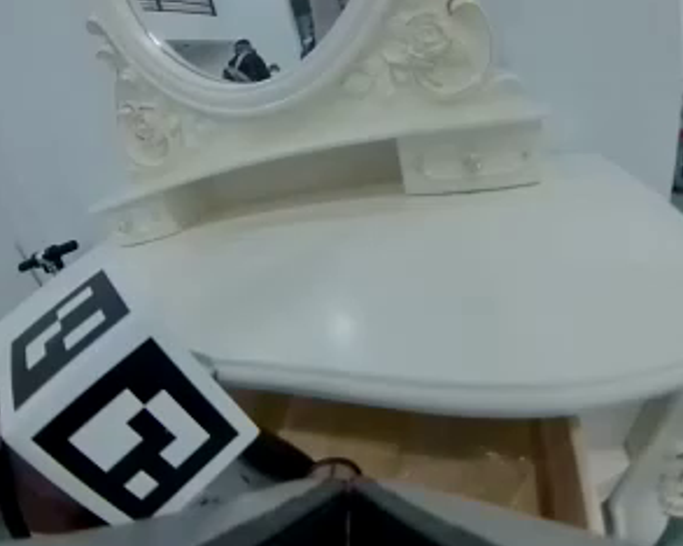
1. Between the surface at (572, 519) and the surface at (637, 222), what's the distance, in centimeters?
It's about 26.2 centimeters.
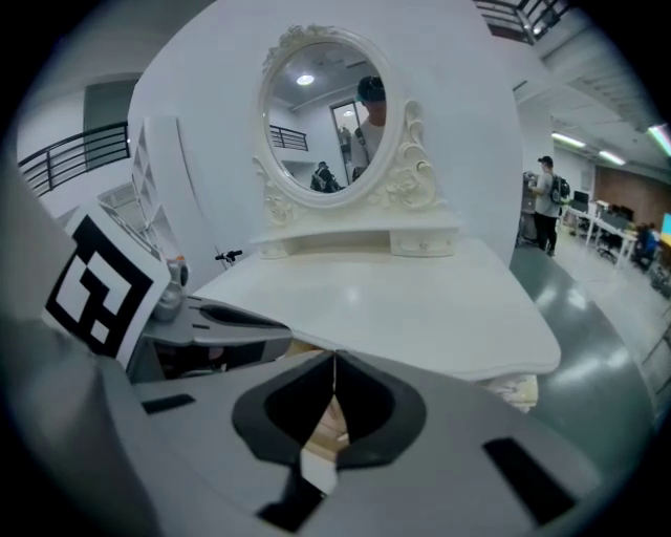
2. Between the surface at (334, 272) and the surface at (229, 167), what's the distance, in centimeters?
It's about 81.1 centimeters.
